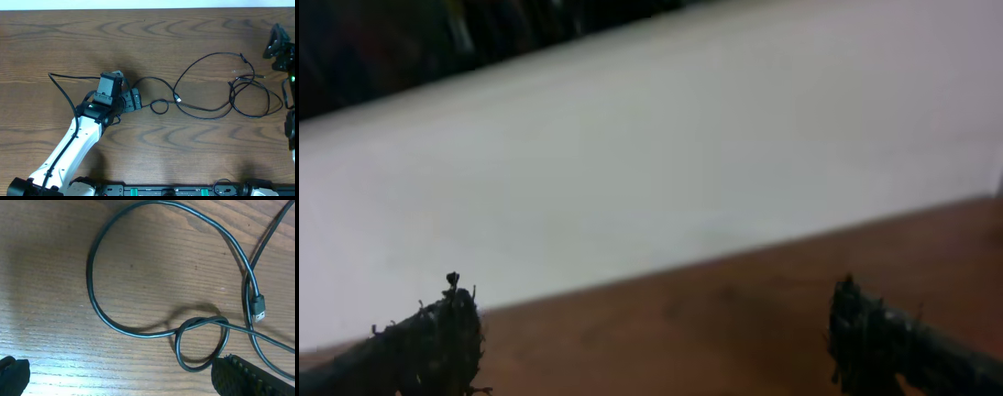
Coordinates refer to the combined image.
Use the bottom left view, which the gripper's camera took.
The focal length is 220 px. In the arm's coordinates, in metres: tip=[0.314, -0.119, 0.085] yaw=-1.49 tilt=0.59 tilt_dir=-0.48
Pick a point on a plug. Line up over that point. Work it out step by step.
Plug: at (258, 309)
Where the gripper would land: (81, 335)
Offset right in the image ~ 0.179 m
Offset up in the image ~ 0.021 m
Image right, in the arm's axes = (cos(yaw), sin(yaw)) = (cos(-1.49), sin(-1.49)) = (0.081, -0.997)
Image up, in the arm's axes = (-sin(yaw), cos(yaw)) = (0.997, 0.081)
Move = offset right * image right + offset up * image up = 0.179 * (0.081, -0.997) + 0.021 * (0.997, 0.081) = (0.035, -0.177) m
Goal = tip + move = (0.314, -0.119) + (0.035, -0.177) = (0.349, -0.296) m
Length of the move = sqrt(0.035**2 + (-0.177)**2) = 0.180 m
Lined up before moving (within 0.02 m)? 0.180 >= 0.02, so no
